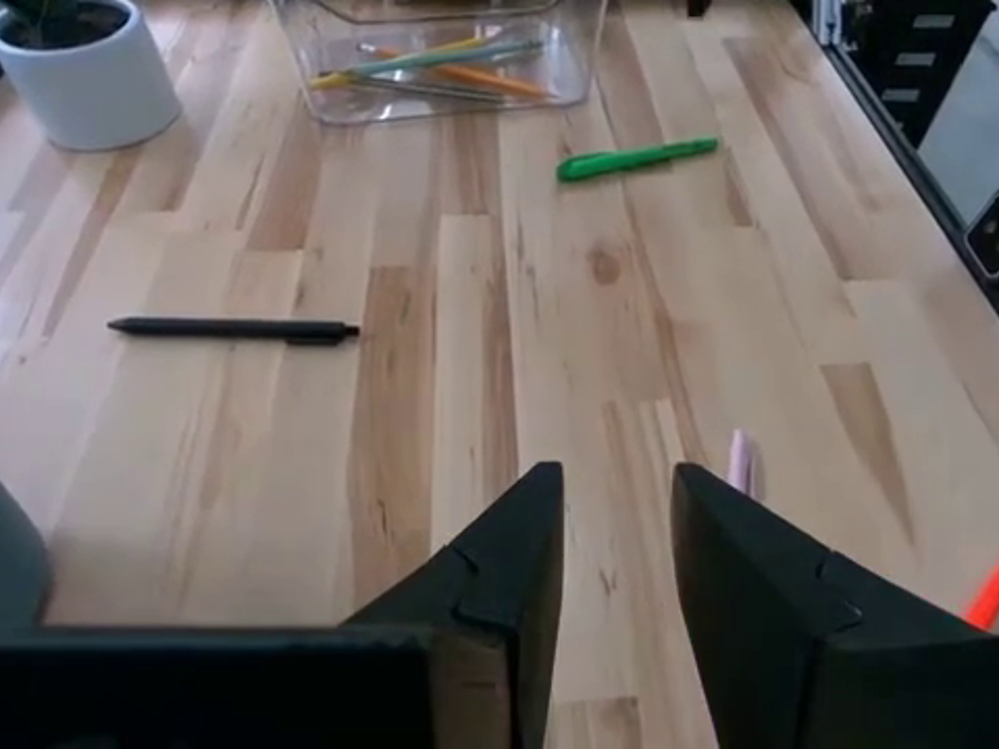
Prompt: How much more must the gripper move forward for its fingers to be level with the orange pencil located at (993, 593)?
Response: 0.16 m

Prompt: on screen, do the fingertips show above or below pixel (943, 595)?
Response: above

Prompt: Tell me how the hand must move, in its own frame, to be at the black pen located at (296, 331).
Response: left: 0.17 m; down: 0.05 m; forward: 0.29 m

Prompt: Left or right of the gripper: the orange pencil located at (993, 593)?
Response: right

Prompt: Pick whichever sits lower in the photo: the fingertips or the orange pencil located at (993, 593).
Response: the orange pencil located at (993, 593)

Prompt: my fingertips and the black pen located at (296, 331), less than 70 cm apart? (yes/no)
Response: yes

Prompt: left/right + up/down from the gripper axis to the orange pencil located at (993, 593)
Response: right: 0.19 m; down: 0.15 m

